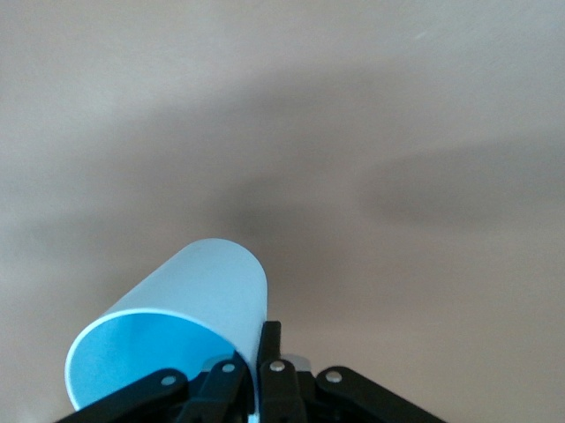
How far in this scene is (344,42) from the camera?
0.273 m

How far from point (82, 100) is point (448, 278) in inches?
16.15

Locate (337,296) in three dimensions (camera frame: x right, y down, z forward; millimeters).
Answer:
(59, 93, 381)

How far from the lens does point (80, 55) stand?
1.065 feet

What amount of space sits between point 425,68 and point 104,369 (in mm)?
290

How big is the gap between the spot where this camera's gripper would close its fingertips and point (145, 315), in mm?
71

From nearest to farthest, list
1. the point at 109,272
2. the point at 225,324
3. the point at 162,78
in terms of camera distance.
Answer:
the point at 225,324 < the point at 162,78 < the point at 109,272

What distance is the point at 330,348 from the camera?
419 mm

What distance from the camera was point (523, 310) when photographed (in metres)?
0.327

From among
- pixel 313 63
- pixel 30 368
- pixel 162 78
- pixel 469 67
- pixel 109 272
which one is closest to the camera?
pixel 469 67

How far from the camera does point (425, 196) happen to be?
0.308 m

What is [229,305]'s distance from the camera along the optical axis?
0.141 m

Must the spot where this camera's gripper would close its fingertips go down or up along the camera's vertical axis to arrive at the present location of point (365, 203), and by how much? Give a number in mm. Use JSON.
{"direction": "up", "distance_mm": 69}

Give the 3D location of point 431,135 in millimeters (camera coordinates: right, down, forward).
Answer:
(123, -65, 284)

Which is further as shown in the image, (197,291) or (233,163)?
(233,163)

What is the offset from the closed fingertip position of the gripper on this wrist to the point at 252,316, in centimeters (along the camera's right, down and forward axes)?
(-0.3, -1.5, -1.6)

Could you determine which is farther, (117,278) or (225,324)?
(117,278)

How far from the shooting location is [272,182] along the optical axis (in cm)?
34.4

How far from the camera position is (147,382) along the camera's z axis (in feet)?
0.352

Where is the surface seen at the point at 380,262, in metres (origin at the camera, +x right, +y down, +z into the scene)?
(0.098, 0.050, 0.349)

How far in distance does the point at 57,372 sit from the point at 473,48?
597 mm

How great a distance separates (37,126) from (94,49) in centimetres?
12.1

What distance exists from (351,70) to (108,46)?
22.5cm

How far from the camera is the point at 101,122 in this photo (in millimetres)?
354

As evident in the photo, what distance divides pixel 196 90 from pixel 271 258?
0.191m

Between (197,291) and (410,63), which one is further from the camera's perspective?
(410,63)

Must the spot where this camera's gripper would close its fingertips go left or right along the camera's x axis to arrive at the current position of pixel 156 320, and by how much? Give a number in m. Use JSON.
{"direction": "left", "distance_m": 0.062}
